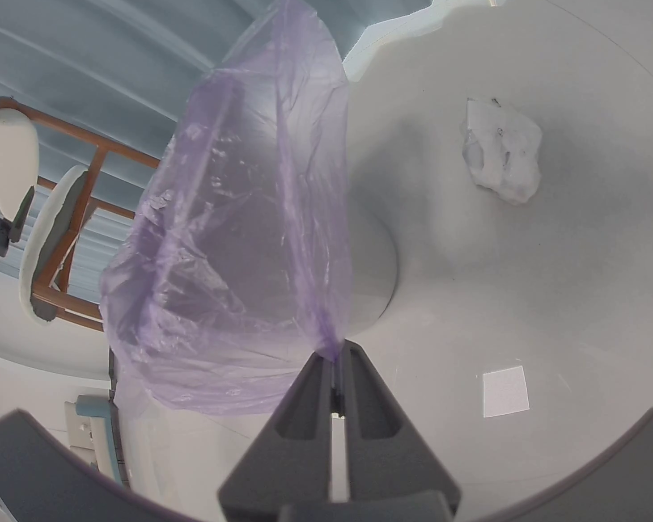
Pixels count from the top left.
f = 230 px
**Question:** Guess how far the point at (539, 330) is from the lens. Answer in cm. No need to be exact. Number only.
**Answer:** 16

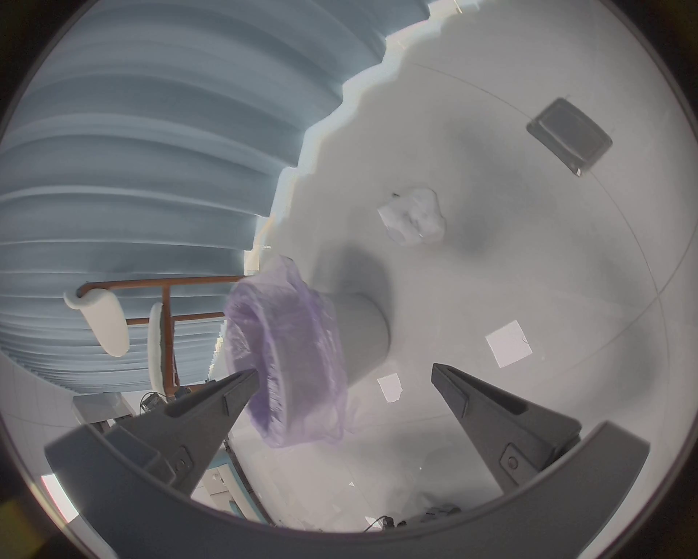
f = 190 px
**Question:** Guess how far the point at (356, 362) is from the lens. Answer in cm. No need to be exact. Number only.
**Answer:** 28

